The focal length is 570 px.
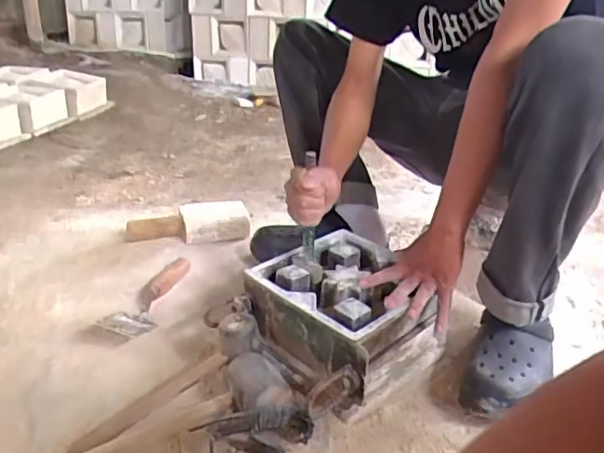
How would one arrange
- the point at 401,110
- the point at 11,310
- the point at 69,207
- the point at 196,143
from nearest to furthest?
the point at 11,310 < the point at 401,110 < the point at 69,207 < the point at 196,143

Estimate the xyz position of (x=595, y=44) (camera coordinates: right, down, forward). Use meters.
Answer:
(0.319, -0.199, 0.619)

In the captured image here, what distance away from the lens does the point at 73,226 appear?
1.172 meters

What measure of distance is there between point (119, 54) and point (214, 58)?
39.2cm

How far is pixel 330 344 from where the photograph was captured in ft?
2.496

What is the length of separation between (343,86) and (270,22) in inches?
63.15

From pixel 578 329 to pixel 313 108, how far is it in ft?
2.122

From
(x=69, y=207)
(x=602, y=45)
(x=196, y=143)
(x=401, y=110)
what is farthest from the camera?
(x=196, y=143)

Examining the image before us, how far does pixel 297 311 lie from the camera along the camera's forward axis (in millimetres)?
786

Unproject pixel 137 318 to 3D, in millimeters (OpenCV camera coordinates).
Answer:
(-262, 148, 911)

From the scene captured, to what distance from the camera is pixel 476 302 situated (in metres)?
1.063

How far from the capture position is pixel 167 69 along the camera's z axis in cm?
240.0

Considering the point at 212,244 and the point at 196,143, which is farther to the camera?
the point at 196,143

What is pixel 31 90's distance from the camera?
1765mm

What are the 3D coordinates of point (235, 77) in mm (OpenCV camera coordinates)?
(-288, -646, 2469)

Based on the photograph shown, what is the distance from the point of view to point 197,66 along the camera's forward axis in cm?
250.1

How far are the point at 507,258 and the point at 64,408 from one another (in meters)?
0.626

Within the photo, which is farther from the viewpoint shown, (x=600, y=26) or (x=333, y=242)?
(x=333, y=242)

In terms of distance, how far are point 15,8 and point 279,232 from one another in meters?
1.713

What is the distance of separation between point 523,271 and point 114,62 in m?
2.057

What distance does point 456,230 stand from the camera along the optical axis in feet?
2.642

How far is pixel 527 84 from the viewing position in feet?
2.175

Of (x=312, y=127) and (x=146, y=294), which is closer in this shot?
(x=146, y=294)
